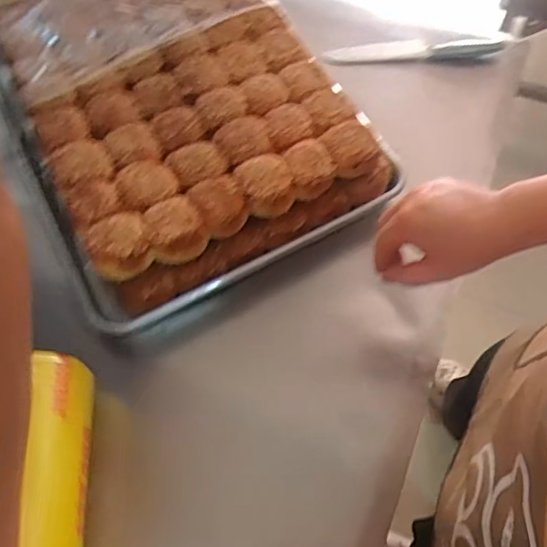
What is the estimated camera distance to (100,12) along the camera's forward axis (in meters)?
0.73

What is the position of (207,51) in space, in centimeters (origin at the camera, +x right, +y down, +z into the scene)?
(-8.4, -28.3, 67.3)

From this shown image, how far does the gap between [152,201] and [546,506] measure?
1.474ft

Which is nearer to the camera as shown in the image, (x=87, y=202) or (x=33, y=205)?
(x=87, y=202)

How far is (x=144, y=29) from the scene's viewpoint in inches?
28.02

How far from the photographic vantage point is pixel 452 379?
4.225 ft

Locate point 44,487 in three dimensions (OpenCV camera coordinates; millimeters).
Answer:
(-197, 183, 466)

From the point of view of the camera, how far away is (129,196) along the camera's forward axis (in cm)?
57.9

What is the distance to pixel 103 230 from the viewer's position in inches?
21.83

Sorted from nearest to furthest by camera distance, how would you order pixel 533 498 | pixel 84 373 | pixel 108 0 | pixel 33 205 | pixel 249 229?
pixel 533 498 → pixel 84 373 → pixel 249 229 → pixel 33 205 → pixel 108 0

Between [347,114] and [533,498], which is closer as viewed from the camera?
[533,498]

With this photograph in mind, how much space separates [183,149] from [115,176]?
0.268 ft

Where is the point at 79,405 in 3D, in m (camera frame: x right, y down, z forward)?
(-0.183, 0.124, 0.508)

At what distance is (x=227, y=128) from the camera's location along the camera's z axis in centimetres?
61.3

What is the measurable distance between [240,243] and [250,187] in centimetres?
6.6

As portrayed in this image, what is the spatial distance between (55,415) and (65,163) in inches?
10.82

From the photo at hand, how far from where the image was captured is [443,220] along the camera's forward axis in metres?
0.43

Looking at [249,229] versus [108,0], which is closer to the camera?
[249,229]

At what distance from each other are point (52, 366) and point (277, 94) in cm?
39.0

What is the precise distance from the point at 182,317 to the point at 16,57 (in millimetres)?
417

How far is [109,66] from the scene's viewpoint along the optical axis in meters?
0.68

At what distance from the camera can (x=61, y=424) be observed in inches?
19.29

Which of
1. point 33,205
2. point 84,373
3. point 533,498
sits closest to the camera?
point 533,498
